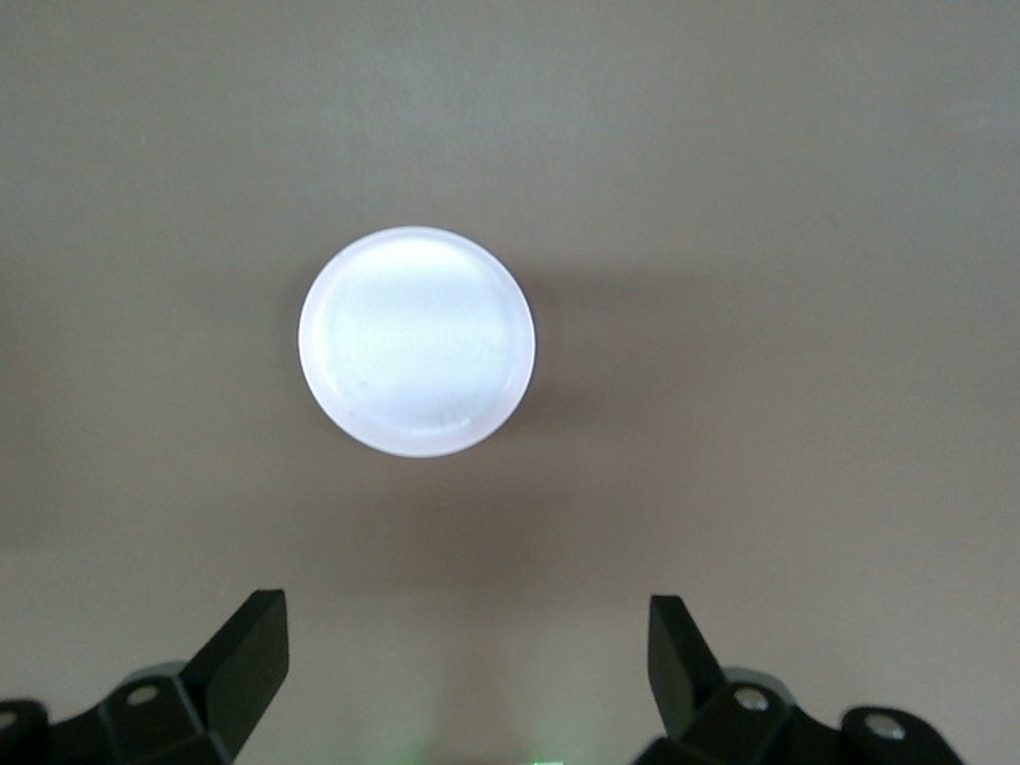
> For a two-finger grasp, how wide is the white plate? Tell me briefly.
Probably around 18.4 centimetres.
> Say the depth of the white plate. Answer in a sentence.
The depth is 50.1 centimetres.
